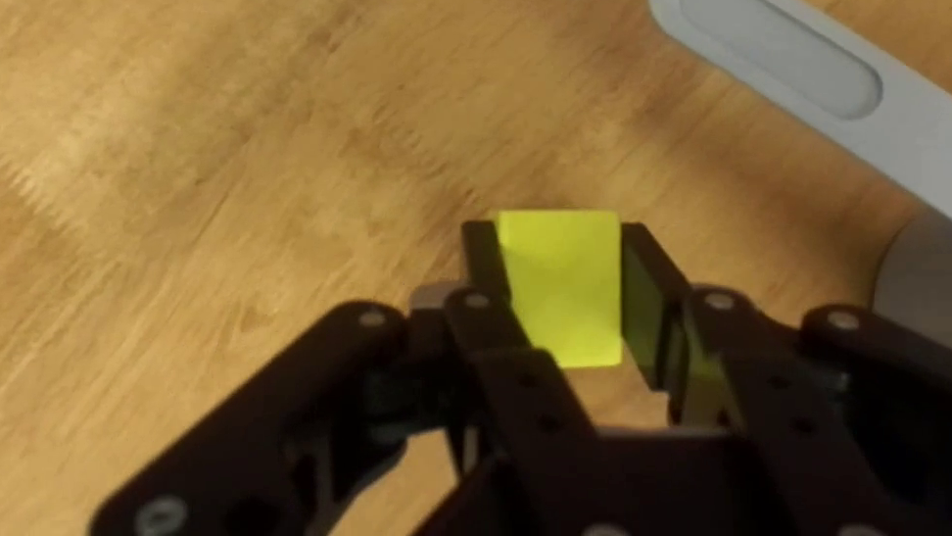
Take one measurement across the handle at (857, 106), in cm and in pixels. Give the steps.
Physical size ~ 1.8 cm
Edges: (835, 141), (891, 56)
Size in pixels = sqrt((891 - 835)**2 + (141 - 56)**2) = 102 px
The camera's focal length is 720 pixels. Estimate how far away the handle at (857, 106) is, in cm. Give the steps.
Depth = focal length * physical size / size in pixels = 720 * 1.8 / 102 = 12.7 cm
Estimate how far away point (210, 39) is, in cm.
19.4
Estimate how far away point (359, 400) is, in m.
0.111
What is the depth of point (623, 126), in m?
0.191
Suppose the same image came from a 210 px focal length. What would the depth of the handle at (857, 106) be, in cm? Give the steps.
Depth = focal length * physical size / size in pixels = 210 * 1.8 / 102 = 3.7 cm
